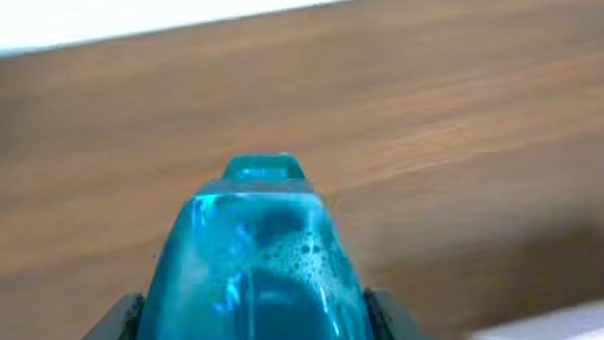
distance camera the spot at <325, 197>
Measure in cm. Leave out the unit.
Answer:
38.0
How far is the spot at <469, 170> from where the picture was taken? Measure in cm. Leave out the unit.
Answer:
40.9
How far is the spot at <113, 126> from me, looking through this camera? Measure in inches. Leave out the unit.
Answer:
14.0
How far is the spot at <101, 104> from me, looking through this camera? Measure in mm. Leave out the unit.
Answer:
358
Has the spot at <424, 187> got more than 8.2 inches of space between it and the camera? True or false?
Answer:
True
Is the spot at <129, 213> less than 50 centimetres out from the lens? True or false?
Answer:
True
